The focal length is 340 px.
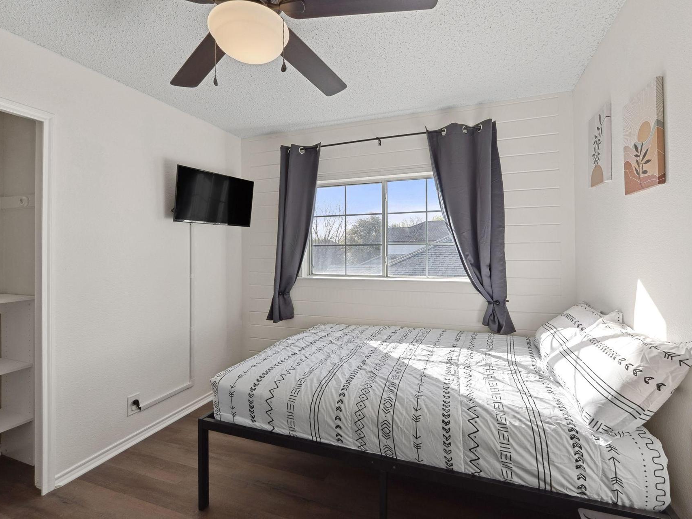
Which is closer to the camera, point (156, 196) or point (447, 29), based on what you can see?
point (447, 29)

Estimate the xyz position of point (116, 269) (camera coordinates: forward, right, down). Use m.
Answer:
(2.58, -1.67, 0.07)

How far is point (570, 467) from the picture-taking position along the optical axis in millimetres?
1288

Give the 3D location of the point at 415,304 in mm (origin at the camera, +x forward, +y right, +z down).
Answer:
(3121, 643, 410)

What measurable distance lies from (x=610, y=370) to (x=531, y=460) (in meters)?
0.47

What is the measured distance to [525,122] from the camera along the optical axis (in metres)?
2.76

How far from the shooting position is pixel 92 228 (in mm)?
2422

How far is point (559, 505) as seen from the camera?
1.28 meters

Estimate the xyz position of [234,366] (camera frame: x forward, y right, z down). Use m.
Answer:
(2.12, -0.68, 0.65)

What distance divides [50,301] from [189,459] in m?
1.36

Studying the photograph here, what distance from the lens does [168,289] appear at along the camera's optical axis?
300cm

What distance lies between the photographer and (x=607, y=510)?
1.22 m

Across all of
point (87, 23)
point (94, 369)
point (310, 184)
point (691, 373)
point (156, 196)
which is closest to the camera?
point (691, 373)

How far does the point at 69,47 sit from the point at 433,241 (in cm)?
291

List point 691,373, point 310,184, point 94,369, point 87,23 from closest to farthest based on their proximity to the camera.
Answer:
1. point 691,373
2. point 87,23
3. point 94,369
4. point 310,184

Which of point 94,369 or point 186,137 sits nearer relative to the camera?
point 94,369

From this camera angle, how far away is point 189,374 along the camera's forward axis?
3.19m

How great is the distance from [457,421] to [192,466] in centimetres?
184

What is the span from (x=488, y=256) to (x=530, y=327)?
682 mm

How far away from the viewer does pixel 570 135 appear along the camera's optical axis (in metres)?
2.65

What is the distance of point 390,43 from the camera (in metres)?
2.06

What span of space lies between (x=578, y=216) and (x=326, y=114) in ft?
7.45
